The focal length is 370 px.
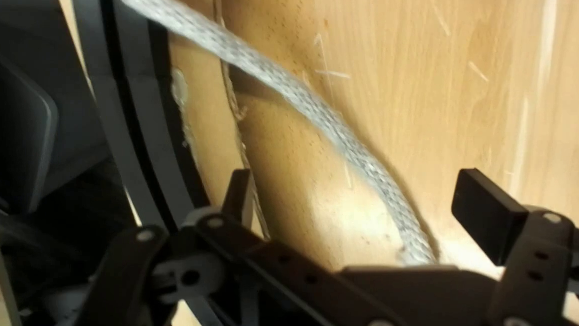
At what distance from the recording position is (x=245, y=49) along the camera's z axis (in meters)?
0.248

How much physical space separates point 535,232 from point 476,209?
3.8 centimetres

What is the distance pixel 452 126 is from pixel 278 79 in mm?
130

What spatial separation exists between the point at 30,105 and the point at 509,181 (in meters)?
1.214

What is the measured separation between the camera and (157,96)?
0.863ft

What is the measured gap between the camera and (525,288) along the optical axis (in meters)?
0.079

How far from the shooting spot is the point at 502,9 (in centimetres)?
22.6

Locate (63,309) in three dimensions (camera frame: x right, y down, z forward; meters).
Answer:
(-0.882, 0.570, 1.433)

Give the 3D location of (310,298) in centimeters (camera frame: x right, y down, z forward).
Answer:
(0.4, 2.9, 7.8)

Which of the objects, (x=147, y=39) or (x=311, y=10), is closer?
(x=147, y=39)

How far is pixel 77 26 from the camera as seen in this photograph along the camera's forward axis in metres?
0.263

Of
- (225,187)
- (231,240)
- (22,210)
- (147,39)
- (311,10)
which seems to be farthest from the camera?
(22,210)

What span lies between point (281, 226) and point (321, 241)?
0.134ft

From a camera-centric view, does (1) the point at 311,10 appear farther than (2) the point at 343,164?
No

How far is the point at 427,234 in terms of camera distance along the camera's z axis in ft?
0.997

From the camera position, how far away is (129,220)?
1.845 metres

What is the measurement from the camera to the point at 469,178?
150 mm

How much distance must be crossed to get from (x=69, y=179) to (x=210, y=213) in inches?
60.16

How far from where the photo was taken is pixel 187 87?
271 mm

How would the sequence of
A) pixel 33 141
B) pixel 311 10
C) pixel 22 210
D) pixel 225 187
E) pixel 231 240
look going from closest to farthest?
1. pixel 231 240
2. pixel 311 10
3. pixel 225 187
4. pixel 33 141
5. pixel 22 210

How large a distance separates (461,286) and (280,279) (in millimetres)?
45

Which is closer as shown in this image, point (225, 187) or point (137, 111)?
point (137, 111)

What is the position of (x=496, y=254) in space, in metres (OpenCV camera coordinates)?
(0.074, 0.033, 0.130)
